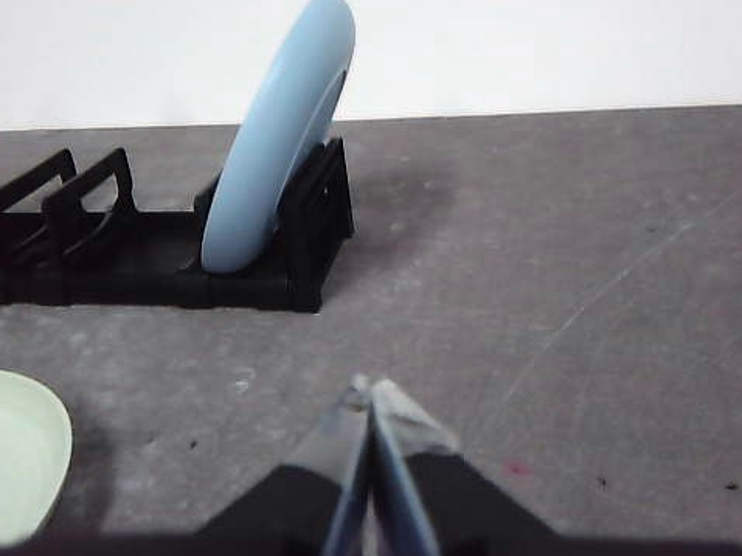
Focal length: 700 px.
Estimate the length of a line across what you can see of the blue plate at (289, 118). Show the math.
Physical span: about 17.9 cm
Edge pixels: (215, 272), (345, 2)
Span in the image = sqrt((345 - 215)^2 + (272 - 2)^2) = 300 px
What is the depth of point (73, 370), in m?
0.418
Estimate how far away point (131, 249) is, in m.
0.536
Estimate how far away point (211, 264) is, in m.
0.430
